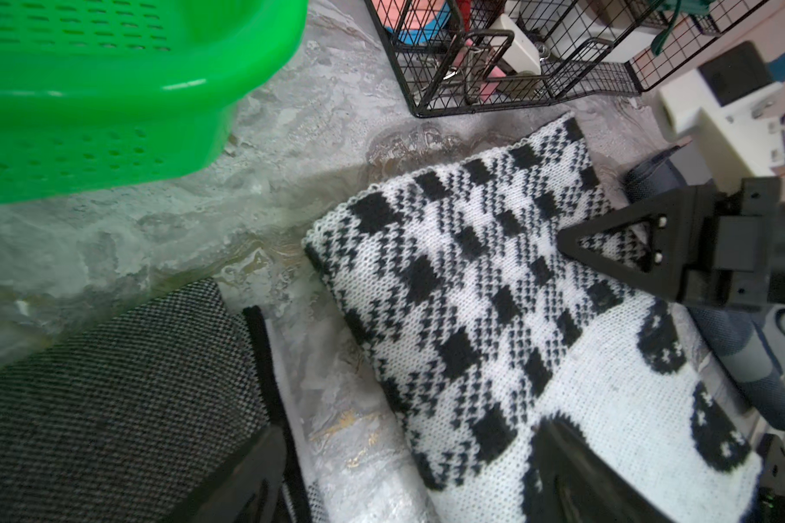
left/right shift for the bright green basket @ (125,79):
Left by 0.070 m.
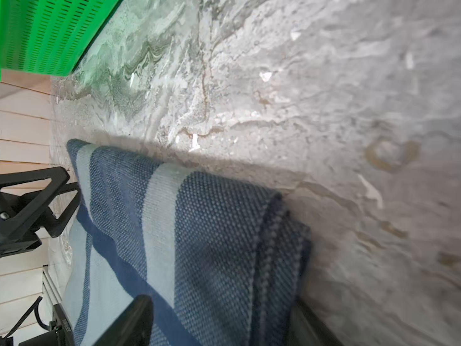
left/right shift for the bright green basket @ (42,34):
Left by 0.222 m.
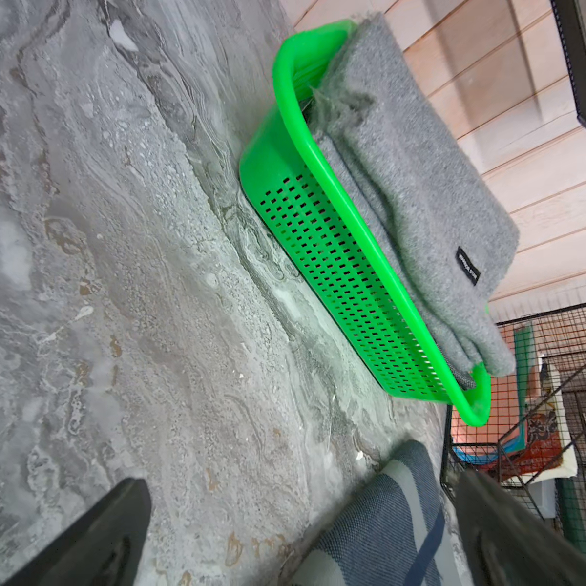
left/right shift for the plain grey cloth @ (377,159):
Right by 0.047 m.
